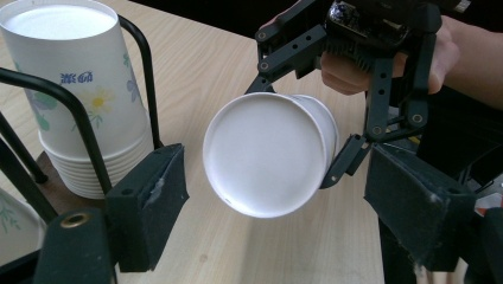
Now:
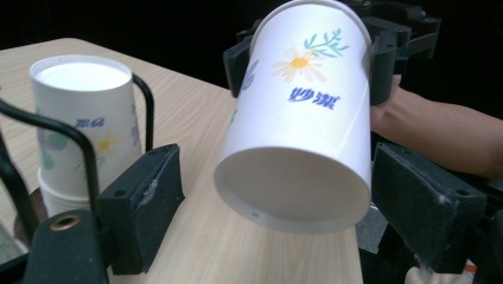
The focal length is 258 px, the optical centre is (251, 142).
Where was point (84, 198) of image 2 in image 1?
[87, 159]
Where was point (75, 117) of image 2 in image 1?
[58, 72]
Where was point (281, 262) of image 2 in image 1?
[296, 215]
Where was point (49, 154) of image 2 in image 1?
[41, 114]
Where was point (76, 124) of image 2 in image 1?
[61, 81]
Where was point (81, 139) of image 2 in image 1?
[69, 99]
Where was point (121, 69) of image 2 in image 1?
[107, 12]
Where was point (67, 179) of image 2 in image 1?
[65, 140]
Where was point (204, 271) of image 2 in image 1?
[218, 225]
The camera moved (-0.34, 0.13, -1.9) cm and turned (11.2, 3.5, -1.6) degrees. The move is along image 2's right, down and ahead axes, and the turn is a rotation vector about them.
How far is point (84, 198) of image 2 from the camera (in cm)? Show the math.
Same point in image 1: (87, 159)
Lens distortion: small
Corrected for the turn = (87, 159) rotated by (-11.2, -3.5, 1.6) degrees = (57, 208)
Shift in x = 57 − 84 = -27 px
Pixels from centre = 57 − 251 = -194 px
Depth = (focal length × move right − pixels from centre × move ahead) ÷ shift = (258 × (-0.34) − (-194) × (-1.9)) ÷ (-27) = (-87.72 − 368.6) ÷ (-27) = -456.32 ÷ (-27) = 16.9 cm
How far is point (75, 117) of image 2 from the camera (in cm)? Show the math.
Same point in image 1: (58, 72)
Lens distortion: small
Corrected for the turn = (58, 72) rotated by (-11.2, -3.5, 1.6) degrees = (41, 116)
Shift in x = 41 − 75 = -34 px
Pixels from centre = 41 − 251 = -210 px
Depth = (focal length × move right − pixels from centre × move ahead) ÷ shift = (258 × (-0.34) − (-210) × (-1.9)) ÷ (-34) = (-87.72 − 399) ÷ (-34) = -486.72 ÷ (-34) = 14.3 cm
